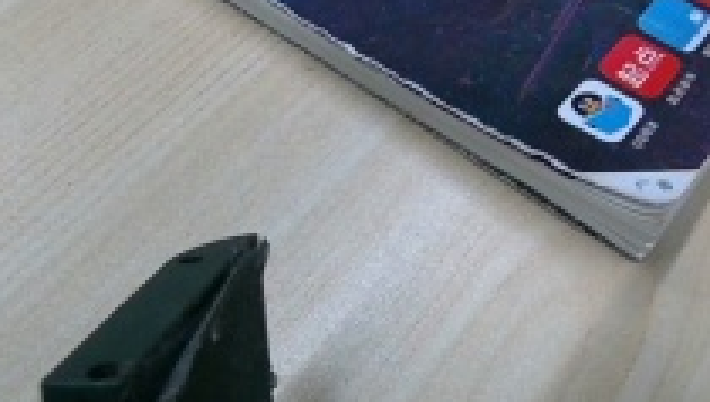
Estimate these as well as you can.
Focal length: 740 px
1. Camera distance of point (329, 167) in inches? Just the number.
5.4
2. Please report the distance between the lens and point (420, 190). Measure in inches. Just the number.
5.3
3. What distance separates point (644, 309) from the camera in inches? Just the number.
4.7
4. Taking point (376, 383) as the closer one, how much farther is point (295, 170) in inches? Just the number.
0.8
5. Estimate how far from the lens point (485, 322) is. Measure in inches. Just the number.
4.7
